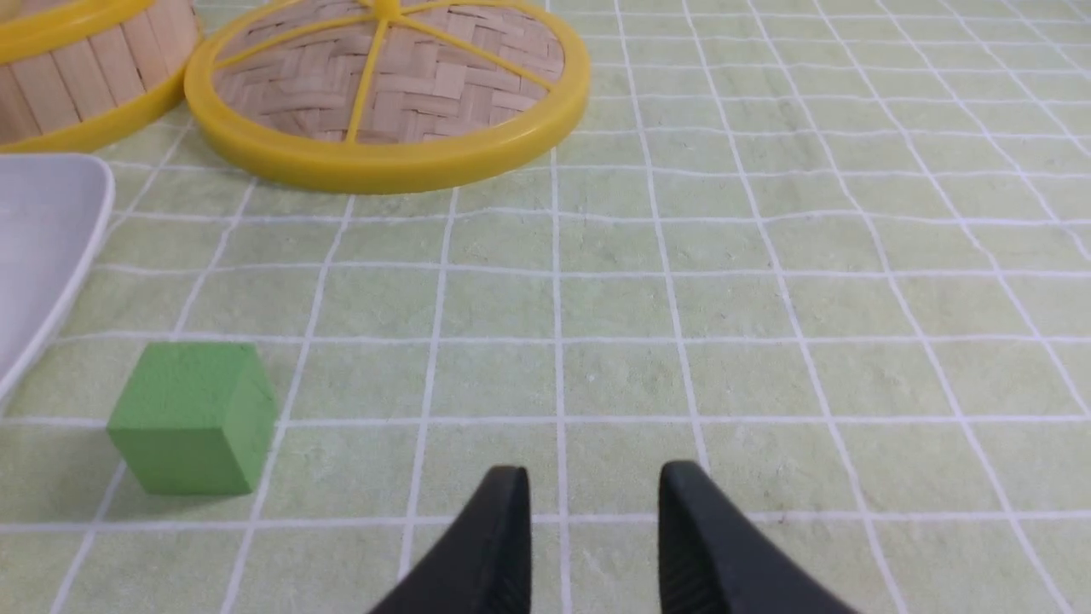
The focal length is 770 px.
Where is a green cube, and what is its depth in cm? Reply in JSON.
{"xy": [193, 419], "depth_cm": 22.7}
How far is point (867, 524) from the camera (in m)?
0.246
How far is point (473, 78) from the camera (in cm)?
40.7
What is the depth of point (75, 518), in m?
0.251
